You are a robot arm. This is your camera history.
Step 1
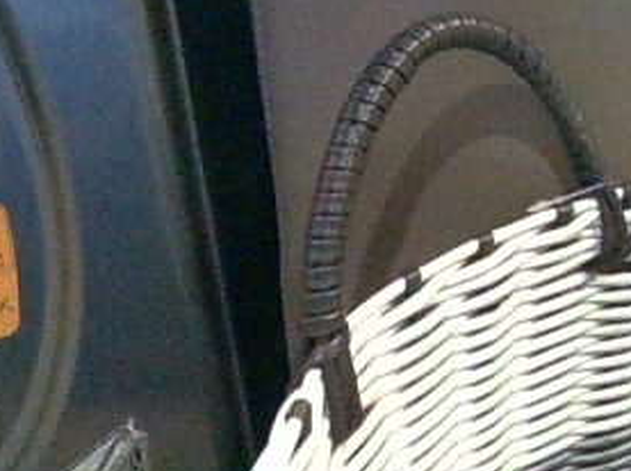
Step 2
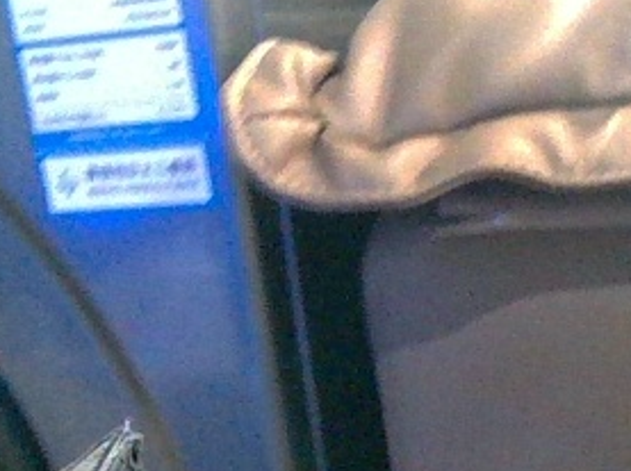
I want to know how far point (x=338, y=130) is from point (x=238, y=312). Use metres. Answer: 0.079 m
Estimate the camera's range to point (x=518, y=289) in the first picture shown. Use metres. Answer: 0.323 m
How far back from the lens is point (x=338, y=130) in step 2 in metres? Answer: 0.294 m
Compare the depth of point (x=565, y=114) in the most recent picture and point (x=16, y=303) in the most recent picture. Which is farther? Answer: Point (x=16, y=303) in the most recent picture
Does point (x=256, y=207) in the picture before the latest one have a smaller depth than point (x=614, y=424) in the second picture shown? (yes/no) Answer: No
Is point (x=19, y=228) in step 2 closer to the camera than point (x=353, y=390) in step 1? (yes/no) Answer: No
